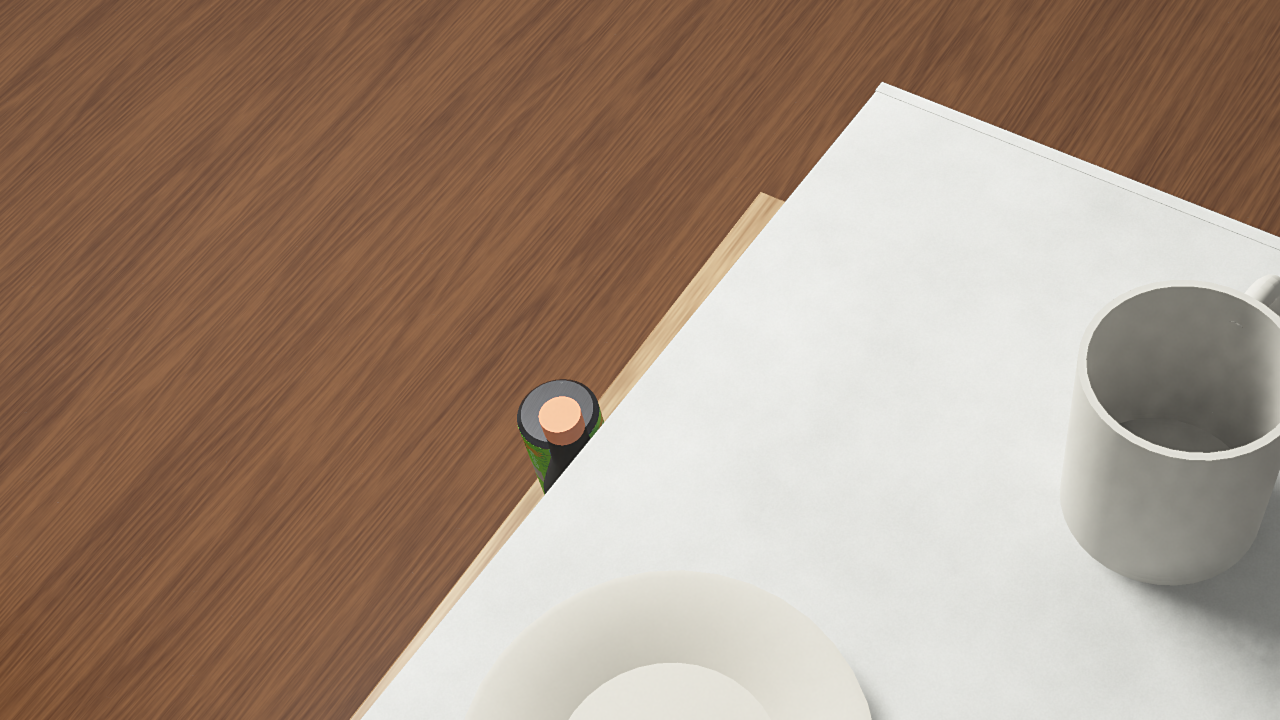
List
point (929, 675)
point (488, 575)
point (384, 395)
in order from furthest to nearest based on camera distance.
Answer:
point (384, 395)
point (488, 575)
point (929, 675)

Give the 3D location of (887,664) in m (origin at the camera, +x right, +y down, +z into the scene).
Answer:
(0.096, 0.118, 0.613)

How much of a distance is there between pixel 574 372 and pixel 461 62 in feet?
2.271

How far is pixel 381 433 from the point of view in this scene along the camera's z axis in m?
2.252

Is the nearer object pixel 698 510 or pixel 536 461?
pixel 698 510

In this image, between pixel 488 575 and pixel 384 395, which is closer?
pixel 488 575

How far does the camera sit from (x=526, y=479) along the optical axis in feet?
7.125

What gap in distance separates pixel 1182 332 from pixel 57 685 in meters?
1.838

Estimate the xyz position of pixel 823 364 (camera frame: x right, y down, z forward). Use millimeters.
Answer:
(81, 2, 698)

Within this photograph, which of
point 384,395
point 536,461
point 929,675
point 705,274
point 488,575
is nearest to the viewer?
point 929,675

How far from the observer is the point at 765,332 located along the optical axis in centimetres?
71.3

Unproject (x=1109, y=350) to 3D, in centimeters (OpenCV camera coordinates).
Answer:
(17.9, -0.4, 60.3)

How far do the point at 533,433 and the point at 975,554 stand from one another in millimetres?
637

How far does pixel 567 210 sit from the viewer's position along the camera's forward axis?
2.443 m

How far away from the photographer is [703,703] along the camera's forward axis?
61.1cm

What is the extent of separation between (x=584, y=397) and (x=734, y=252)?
0.286 metres

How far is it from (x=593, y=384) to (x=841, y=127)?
0.589 m

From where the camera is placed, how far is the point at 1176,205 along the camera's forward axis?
0.719 meters

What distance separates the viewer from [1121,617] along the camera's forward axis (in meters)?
0.610

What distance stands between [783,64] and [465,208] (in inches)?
22.27

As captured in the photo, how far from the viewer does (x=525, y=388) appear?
7.416 ft

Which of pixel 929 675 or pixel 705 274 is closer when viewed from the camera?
pixel 929 675

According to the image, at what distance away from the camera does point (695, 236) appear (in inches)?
93.53
